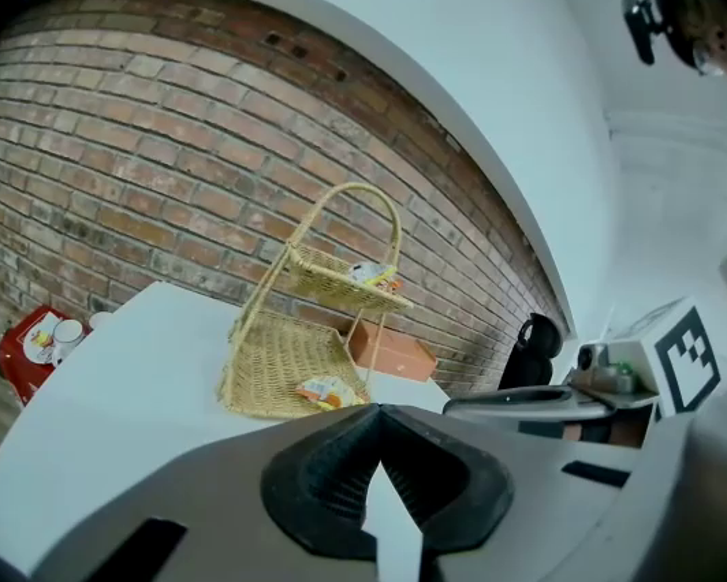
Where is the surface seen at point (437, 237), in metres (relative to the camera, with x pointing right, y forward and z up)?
(0.237, 0.633, 0.176)

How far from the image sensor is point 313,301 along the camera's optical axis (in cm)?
55.2

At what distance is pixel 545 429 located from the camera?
7.6cm

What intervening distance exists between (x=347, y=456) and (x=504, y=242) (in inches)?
38.09

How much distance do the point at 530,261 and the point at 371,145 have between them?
97.9 cm

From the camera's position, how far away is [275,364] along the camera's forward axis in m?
0.326

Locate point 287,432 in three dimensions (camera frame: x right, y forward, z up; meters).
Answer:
(-0.031, 0.069, -0.056)

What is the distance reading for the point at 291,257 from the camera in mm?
218

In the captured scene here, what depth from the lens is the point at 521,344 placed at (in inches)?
31.25

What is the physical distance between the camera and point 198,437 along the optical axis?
6.39 inches

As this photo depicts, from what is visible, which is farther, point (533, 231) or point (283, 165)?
point (533, 231)

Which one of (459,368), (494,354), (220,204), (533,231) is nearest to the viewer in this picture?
(220,204)

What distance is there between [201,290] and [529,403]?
602mm

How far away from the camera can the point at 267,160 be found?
400mm

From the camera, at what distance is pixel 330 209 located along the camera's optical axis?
1.605 feet

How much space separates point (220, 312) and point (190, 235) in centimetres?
18.8

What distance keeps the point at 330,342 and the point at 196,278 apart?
1.170 ft

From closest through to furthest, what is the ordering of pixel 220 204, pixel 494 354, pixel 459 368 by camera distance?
pixel 220 204
pixel 459 368
pixel 494 354

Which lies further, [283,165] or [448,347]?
[448,347]

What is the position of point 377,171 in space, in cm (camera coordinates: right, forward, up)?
(3.5, 49.8, 31.0)

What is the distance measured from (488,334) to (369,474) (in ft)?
3.574

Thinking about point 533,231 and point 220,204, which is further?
point 533,231

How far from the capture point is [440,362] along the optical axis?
2.842ft
